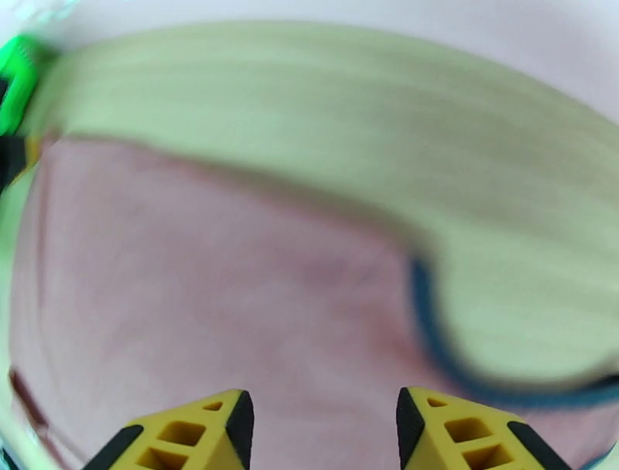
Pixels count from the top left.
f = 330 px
How far away from the viewer does the cloth at (217,294) sit? A rough figure will do.
=> 210 millimeters.
Depth to the surface at (299,287), please. A rough figure will do.
=> 202 millimeters.
Could you tell me how far apart the surface at (439,189) and the cloth at (217,294) really are? A rough figure will do.
=> 161 millimeters.
